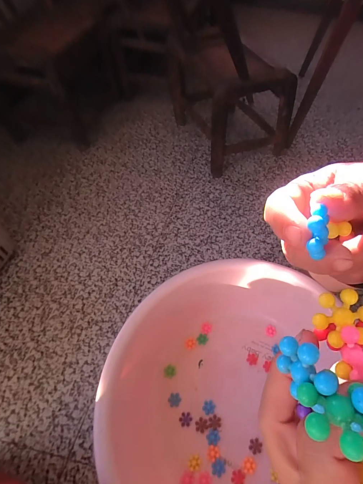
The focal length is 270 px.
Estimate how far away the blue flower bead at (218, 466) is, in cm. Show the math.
Edges: (219, 458), (219, 478)
Real size ~ 3.8 cm
Size in the image = 478 - 458 = 20 px
Depth = focal length * real size / size in the image = 270 * 3.8 / 20 = 51.3 cm
